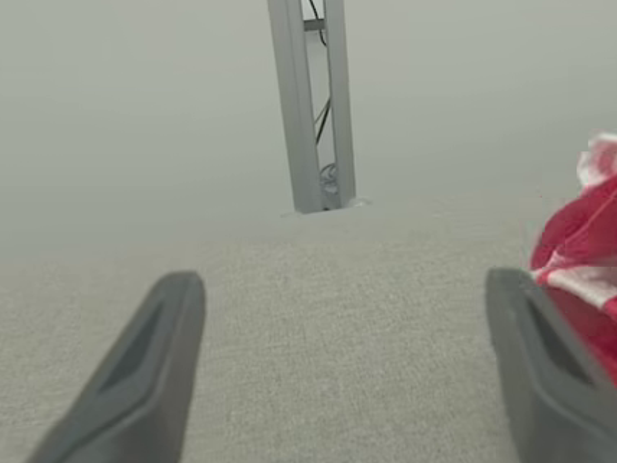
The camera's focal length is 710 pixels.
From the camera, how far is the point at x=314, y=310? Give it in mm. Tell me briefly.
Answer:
355 mm, roughly.
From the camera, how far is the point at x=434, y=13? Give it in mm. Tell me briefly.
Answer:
711 mm, roughly.
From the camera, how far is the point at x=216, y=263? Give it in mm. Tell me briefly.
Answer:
424 mm, roughly.
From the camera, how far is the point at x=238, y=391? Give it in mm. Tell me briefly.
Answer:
302 mm, roughly.
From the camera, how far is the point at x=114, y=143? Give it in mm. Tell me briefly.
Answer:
725 mm, roughly.
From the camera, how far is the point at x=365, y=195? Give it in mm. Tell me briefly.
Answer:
796 mm, roughly.
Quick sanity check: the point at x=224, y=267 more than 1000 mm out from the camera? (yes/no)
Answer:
no
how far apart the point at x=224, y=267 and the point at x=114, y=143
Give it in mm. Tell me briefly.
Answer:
Around 359 mm, point to point.
